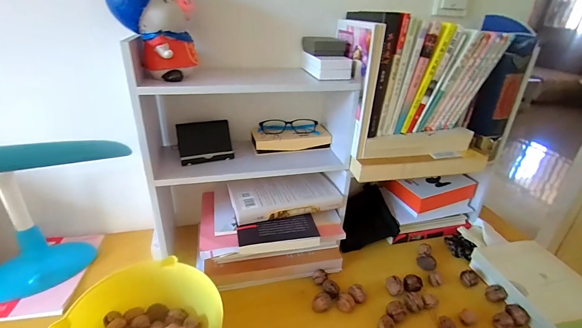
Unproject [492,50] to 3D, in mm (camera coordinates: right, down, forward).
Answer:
(391, -218, 588)

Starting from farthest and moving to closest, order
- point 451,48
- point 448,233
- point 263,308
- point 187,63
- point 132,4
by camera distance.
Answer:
point 448,233 → point 263,308 → point 451,48 → point 187,63 → point 132,4

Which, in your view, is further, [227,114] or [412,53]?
[227,114]

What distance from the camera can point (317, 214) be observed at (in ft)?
2.217

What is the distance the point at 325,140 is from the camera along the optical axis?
66.5 centimetres

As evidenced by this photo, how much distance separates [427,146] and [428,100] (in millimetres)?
91

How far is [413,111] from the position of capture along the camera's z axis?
1.971 feet

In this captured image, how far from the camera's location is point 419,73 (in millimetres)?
564

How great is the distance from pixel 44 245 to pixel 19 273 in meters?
0.061

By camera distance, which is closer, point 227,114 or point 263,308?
point 263,308

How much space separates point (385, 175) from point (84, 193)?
662 mm

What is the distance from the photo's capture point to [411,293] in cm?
58.9

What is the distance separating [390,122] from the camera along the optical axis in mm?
593

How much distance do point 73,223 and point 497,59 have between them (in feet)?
3.177

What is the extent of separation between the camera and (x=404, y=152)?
60.7 centimetres

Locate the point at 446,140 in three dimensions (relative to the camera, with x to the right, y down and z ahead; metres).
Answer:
(0.322, -0.049, 0.631)

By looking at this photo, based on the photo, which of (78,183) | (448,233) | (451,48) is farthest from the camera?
(448,233)

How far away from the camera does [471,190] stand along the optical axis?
77.1 centimetres

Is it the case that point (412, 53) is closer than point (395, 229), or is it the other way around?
point (412, 53)

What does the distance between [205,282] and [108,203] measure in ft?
1.302

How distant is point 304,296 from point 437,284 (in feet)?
0.900

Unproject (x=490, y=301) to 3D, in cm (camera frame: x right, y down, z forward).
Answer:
(39.6, 27.3, 61.0)

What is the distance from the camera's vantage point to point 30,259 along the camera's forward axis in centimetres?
60.7
